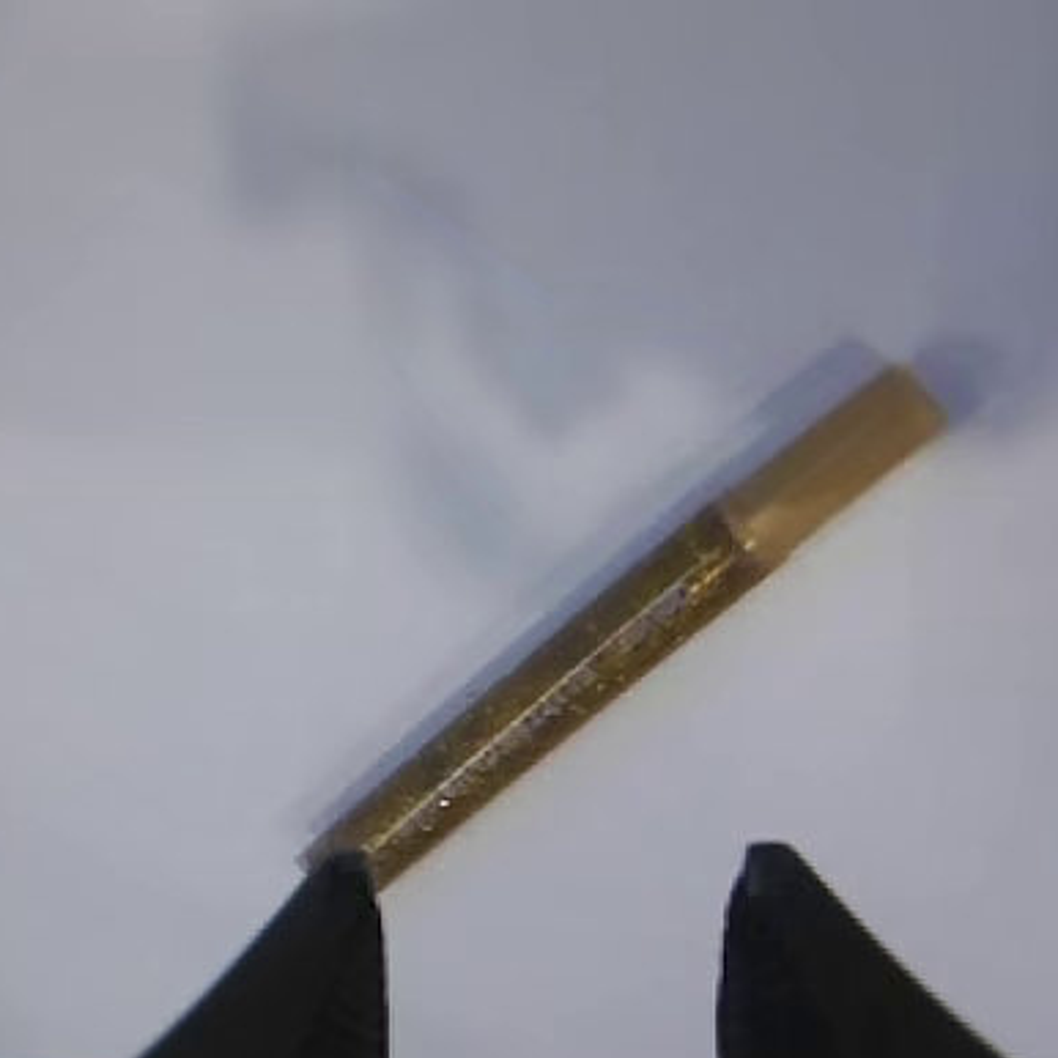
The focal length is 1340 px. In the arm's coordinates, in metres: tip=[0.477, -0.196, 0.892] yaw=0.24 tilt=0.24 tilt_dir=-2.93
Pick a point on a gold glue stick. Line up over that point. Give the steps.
Gold glue stick: at (623, 631)
Where the gripper would land: (682, 524)
Offset right in the image ≈ -0.008 m
Offset up in the image ≈ -0.016 m
Image right, in the arm's axes = (cos(yaw), sin(yaw)) = (cos(0.24), sin(0.24)) = (0.971, 0.238)
Image up, in the arm's axes = (-sin(yaw), cos(yaw)) = (-0.238, 0.971)
Move = offset right × image right + offset up × image up = -0.008 × (0.971, 0.238) + (-0.016) × (-0.238, 0.971) = (-0.004, -0.017) m
Target = tip + move = (0.477, -0.196) + (-0.004, -0.017) = (0.473, -0.213) m
Length of the move = √((-0.004)² + (-0.017)²) = 0.017 m
Lined up before moving (within 0.02 m)? 0.017 < 0.02, so yes
